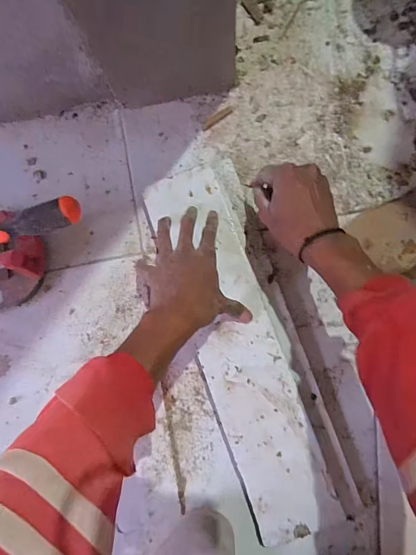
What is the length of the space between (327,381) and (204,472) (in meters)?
0.204

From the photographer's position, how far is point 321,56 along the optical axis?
0.544 metres

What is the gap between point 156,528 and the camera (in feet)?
1.514

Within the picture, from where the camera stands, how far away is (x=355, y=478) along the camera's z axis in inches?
17.55

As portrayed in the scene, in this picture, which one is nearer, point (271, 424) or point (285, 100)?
point (271, 424)

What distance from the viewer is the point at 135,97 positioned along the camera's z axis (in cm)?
52.4

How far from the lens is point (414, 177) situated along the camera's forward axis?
1.644 ft

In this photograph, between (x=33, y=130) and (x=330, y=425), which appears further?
(x=33, y=130)

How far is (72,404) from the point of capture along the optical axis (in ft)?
0.898

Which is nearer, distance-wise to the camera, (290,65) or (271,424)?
(271,424)

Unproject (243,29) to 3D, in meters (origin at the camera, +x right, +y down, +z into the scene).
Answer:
(0.056, -0.394, 0.557)

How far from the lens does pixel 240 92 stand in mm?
542

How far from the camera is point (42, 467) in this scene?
233 mm

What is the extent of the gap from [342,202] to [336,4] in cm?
33.0

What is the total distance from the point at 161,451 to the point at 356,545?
0.271m

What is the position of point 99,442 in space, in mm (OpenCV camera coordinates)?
(-81, 123, 261)

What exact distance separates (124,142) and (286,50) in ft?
0.958

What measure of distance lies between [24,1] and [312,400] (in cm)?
57.4

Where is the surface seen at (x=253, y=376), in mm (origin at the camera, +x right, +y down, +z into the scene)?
(59, 130, 457)

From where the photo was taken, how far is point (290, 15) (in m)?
0.559

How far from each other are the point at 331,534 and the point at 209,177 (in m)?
0.500
